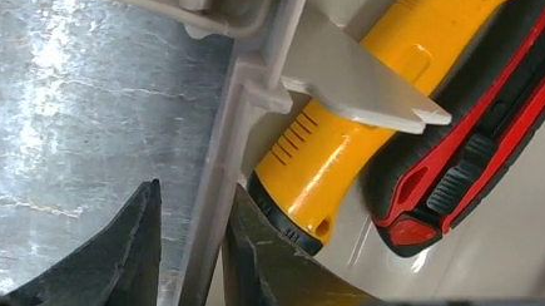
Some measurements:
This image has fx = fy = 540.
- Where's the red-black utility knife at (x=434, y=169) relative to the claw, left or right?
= right
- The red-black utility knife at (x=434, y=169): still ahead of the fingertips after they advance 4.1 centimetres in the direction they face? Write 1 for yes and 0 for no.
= 0
